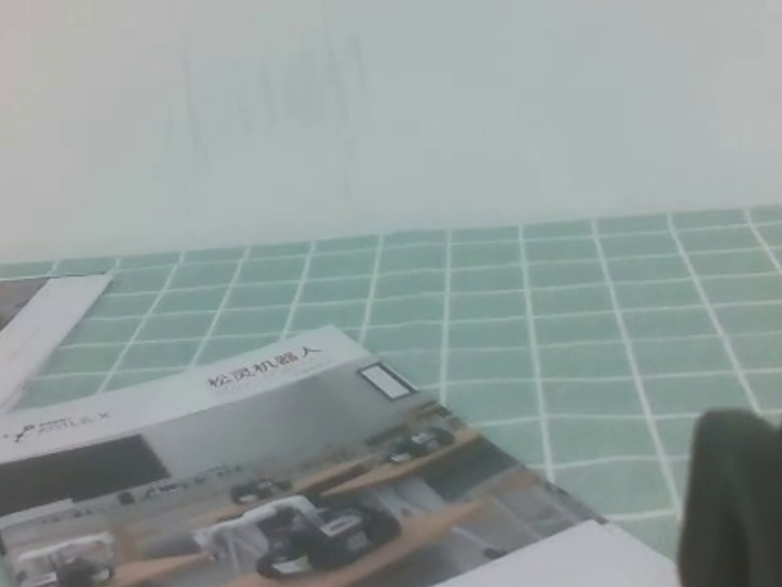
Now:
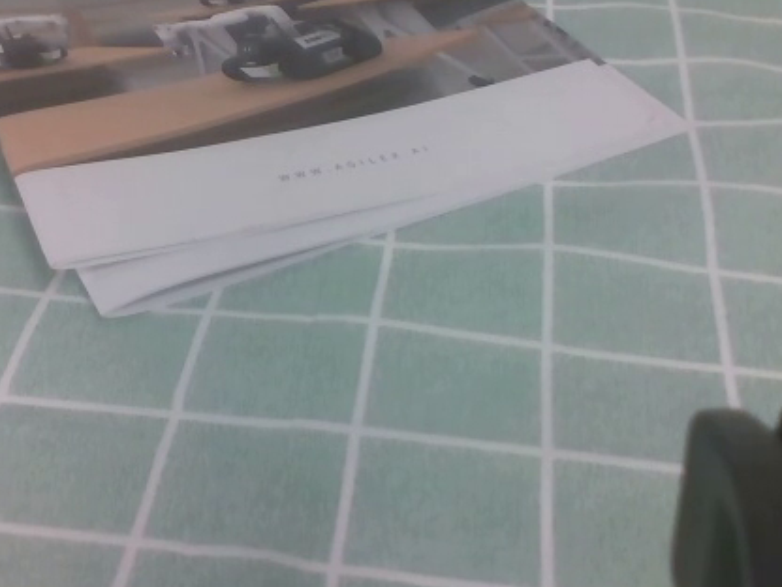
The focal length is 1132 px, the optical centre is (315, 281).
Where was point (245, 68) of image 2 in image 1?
[277, 565]
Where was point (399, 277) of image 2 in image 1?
out of view
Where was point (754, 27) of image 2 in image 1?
hidden
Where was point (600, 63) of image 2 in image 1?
[602, 521]
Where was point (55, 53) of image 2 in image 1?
[103, 574]
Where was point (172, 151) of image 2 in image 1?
out of view
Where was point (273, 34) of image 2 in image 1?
[300, 526]
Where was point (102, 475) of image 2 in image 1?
out of view
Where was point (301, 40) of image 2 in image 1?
[326, 528]
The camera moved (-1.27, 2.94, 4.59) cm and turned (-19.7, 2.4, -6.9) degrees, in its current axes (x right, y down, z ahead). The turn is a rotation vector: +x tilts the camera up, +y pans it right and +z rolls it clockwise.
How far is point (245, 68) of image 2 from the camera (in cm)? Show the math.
In image 1: (277, 565)
Lens distortion: small
Without the rotation = (277, 565) rotated by (19.7, -2.4, 6.9) degrees = (221, 161)
Disparity in y = 161 - 68 = 93 px
Pixels from centre = 161 - 281 = -120 px
Depth = (focal length * move down - pixels from centre * move ahead) / disparity = (1132 * 2.94 - (-120) * 4.59) / 93 = (3328.08 - (-550.8)) / 93 = 3878.88 / 93 = 41.7 cm
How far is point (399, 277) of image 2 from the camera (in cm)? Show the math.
In image 1: out of view, so can't triangulate
Depth: about 33.5 cm
